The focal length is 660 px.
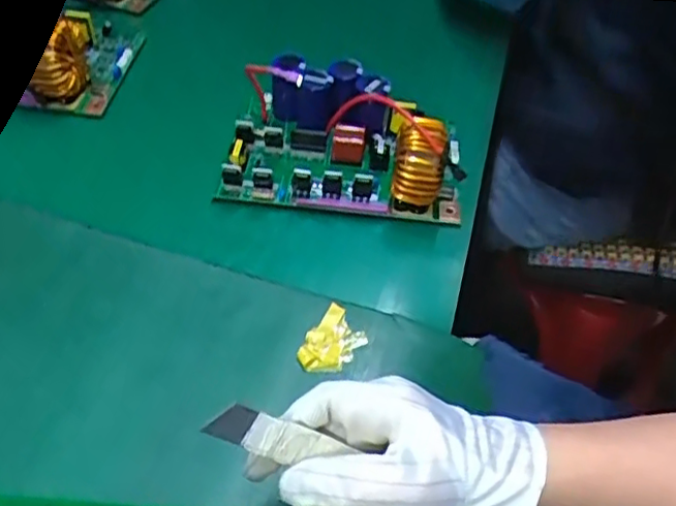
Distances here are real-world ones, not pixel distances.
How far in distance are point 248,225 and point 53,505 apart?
29.6 centimetres

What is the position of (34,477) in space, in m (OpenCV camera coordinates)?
(-0.168, 0.125, 0.364)

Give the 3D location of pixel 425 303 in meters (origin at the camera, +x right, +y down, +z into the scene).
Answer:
(0.062, 0.036, 0.467)

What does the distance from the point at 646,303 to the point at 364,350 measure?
0.555 m

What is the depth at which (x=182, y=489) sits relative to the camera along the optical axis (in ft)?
1.239

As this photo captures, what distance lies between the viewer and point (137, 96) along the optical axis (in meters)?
0.594

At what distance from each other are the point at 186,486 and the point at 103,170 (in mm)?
279

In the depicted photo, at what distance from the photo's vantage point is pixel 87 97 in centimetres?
57.9

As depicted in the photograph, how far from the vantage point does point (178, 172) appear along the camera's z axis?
20.73 inches

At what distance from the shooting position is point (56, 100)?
57.1cm

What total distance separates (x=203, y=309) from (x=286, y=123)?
0.666 ft

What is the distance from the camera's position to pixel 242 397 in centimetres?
41.0

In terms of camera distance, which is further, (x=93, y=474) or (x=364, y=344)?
(x=364, y=344)

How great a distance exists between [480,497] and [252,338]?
0.568 ft

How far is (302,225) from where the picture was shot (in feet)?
1.663

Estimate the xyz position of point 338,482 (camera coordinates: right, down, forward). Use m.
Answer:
(0.000, 0.110, 0.315)

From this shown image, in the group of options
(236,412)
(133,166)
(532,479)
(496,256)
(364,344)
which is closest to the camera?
(236,412)

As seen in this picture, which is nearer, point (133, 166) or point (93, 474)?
point (93, 474)

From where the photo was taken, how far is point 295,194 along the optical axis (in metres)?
0.514

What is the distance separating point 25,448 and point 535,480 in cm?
28.2

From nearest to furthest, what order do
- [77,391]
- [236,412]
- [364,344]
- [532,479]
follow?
[236,412], [532,479], [77,391], [364,344]

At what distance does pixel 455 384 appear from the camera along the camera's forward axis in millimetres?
439

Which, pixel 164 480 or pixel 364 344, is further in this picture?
pixel 364 344
